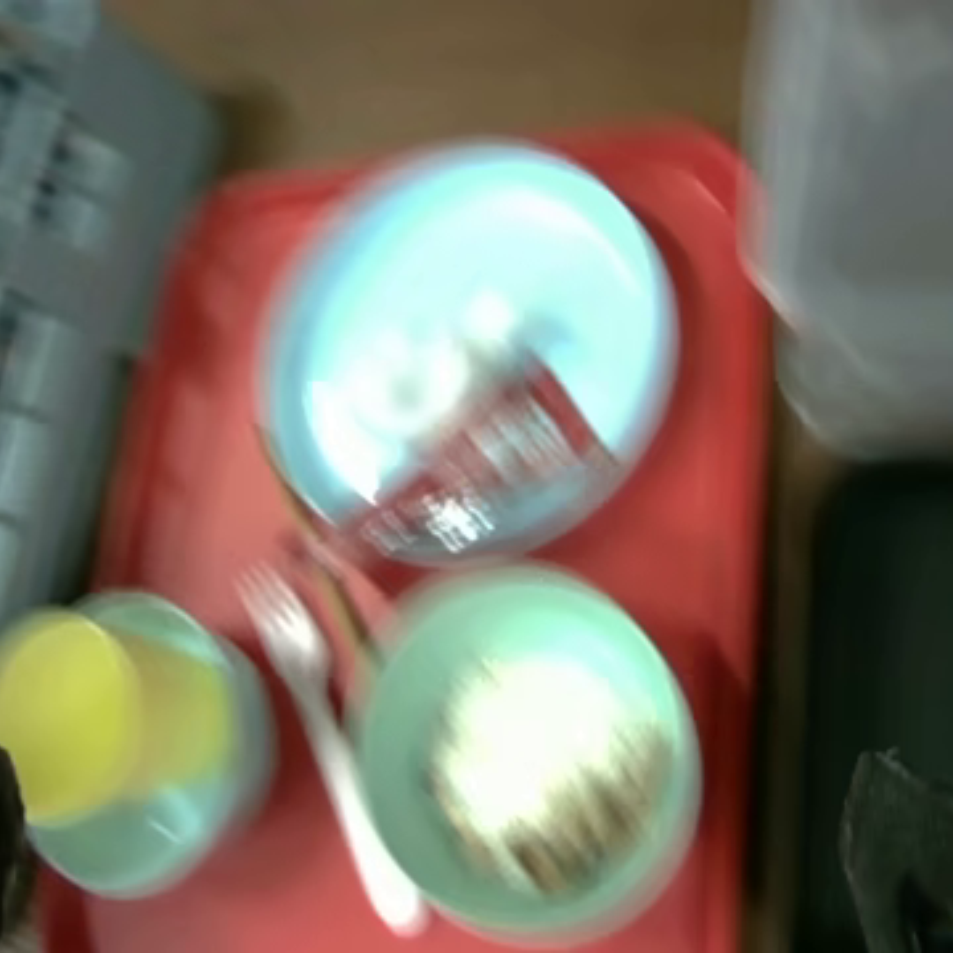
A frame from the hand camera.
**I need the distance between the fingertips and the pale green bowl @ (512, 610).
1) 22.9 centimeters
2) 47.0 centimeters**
1)

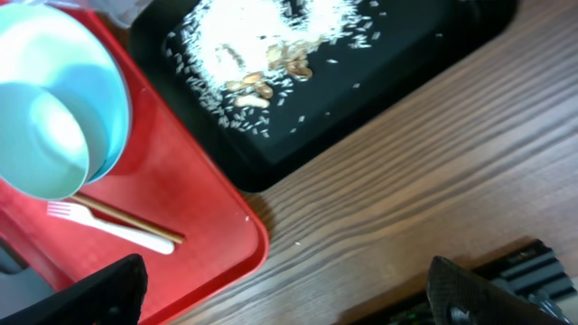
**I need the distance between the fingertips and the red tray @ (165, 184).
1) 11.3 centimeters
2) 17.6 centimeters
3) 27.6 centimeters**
3)

